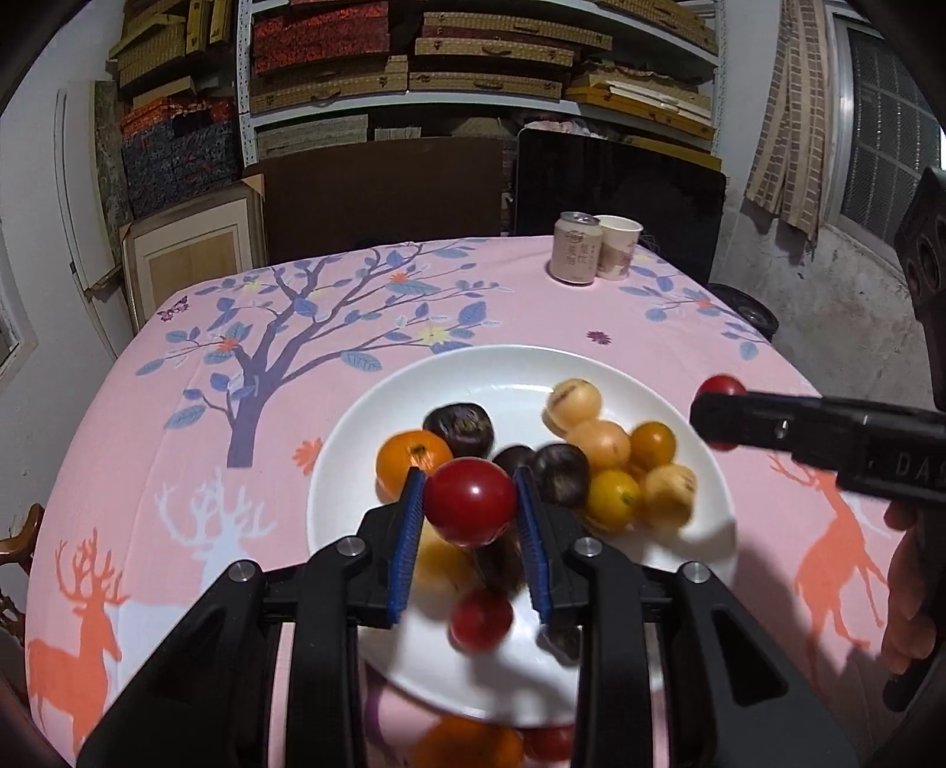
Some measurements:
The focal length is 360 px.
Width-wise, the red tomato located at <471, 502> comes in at 3.0 cm.
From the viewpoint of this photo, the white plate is 12.7 cm away.
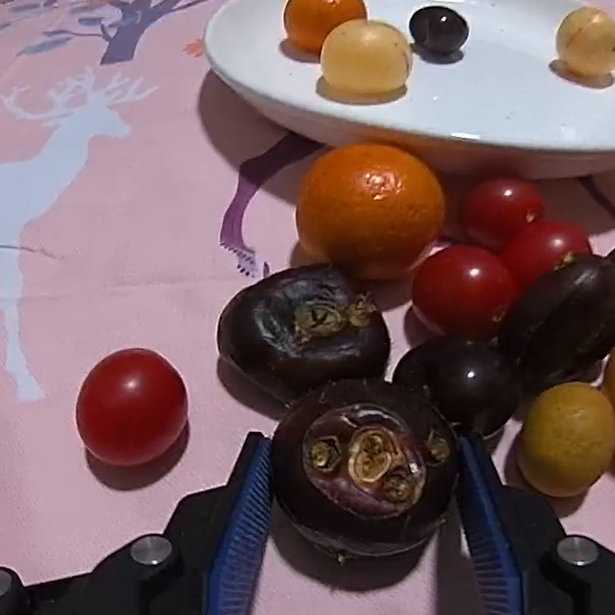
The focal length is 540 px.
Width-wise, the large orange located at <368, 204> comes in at 4.3 cm.
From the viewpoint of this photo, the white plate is 24.5 cm away.
